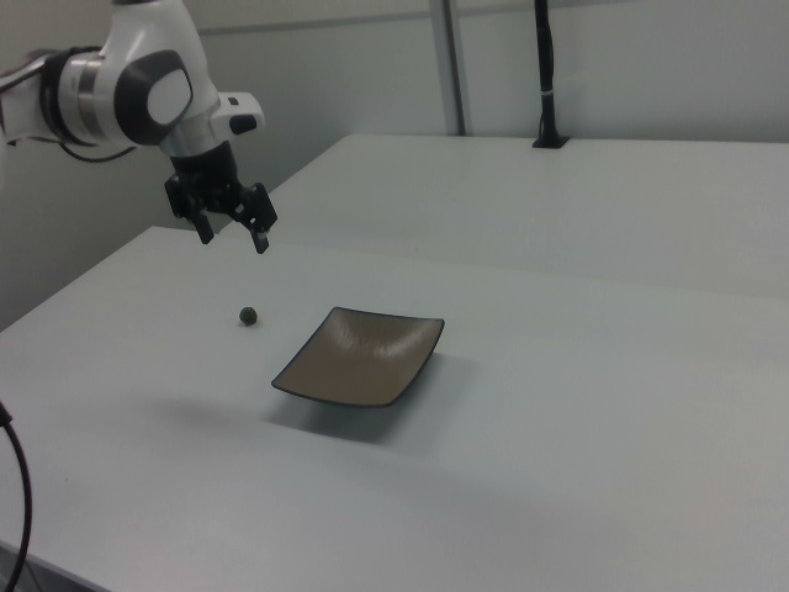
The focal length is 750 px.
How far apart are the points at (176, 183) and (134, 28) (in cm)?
25.0
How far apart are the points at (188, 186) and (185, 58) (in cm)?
17.1
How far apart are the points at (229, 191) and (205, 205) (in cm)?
5.7
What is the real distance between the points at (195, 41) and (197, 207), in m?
0.231
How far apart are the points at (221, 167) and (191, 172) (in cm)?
3.6
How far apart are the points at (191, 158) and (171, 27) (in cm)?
16.4
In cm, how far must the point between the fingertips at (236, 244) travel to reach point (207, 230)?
4.8
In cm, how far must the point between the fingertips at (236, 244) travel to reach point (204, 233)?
4.8
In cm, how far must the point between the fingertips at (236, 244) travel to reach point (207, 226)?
5.0
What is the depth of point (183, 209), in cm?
102.5
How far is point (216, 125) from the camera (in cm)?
89.1
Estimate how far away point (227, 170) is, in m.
0.942
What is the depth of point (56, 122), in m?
0.794
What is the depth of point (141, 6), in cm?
78.8
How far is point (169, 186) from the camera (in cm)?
99.5
